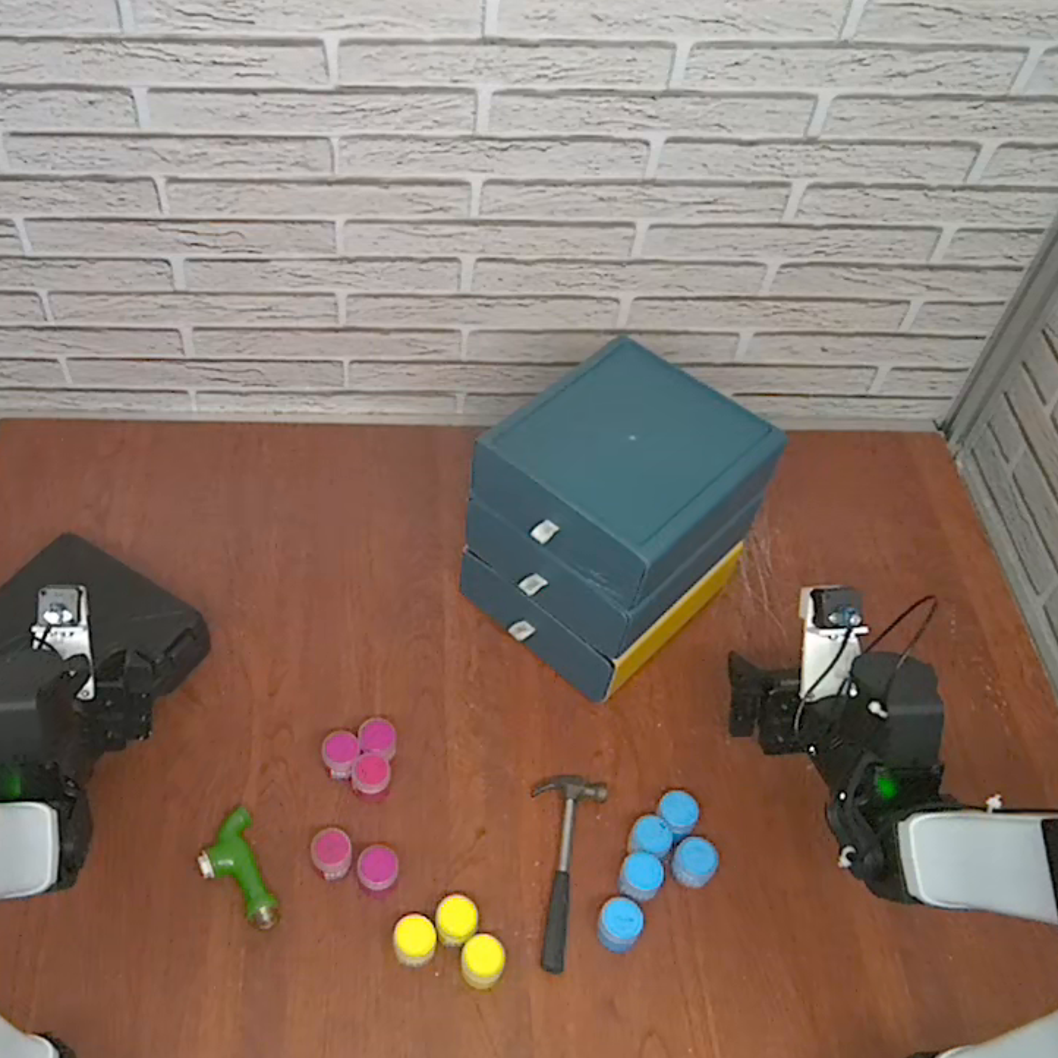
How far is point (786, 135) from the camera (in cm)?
99.4
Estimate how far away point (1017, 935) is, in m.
0.87
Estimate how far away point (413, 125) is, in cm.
98.7
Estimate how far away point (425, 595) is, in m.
1.09
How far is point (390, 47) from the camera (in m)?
0.93
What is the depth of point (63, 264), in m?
1.11
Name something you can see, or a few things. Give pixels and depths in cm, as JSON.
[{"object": "green toy drill", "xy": [230, 856], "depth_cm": 88.8}]
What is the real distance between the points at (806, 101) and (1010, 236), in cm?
28.4
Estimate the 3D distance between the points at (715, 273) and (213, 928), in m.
0.81
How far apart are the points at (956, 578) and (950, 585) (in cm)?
1.0
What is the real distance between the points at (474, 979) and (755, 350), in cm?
74.5
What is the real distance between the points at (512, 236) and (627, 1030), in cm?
74.1
